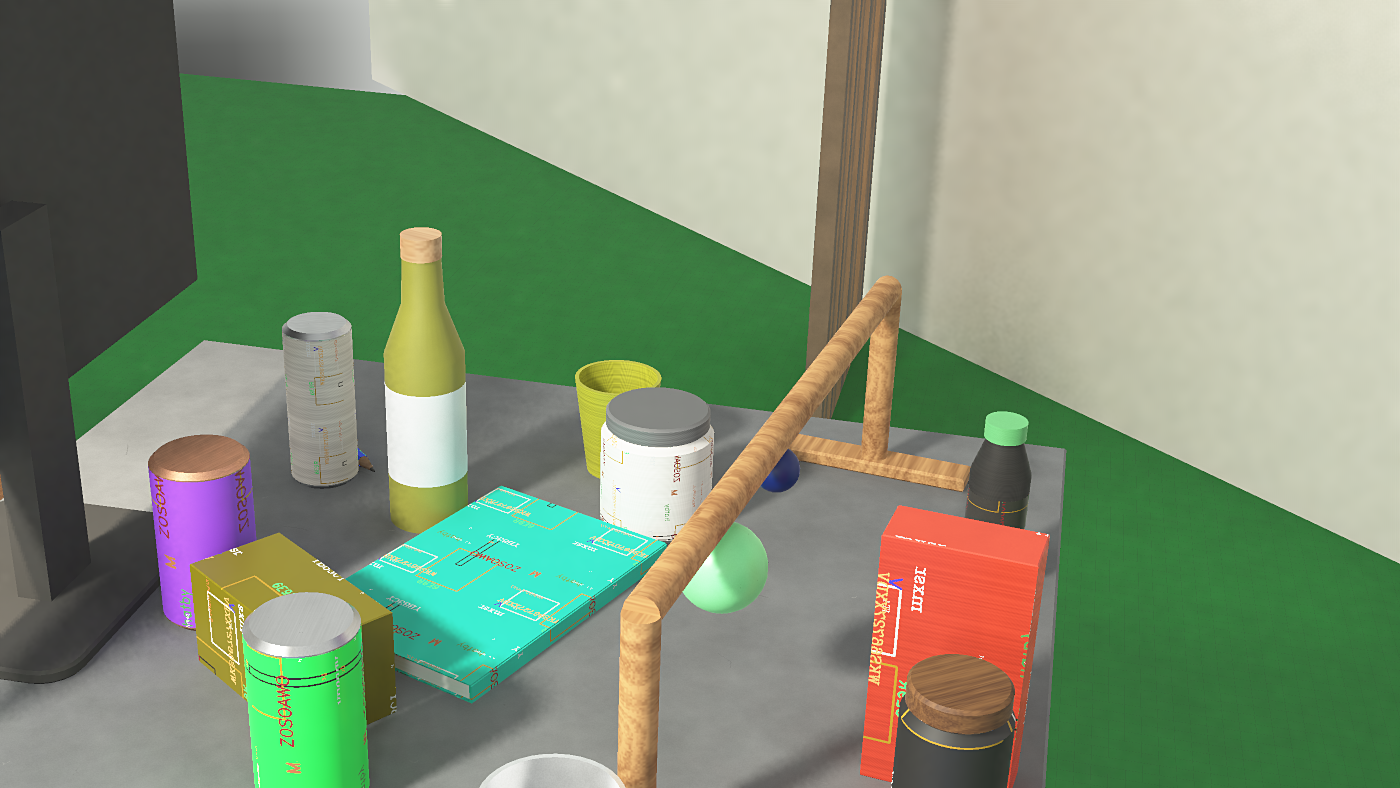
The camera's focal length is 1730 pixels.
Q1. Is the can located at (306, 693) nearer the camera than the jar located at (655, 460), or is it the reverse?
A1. can

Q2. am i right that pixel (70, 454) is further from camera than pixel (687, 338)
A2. no

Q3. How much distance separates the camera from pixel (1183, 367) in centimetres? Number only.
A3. 338

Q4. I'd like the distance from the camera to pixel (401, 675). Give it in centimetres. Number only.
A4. 115

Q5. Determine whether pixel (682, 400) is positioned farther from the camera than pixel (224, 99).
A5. no

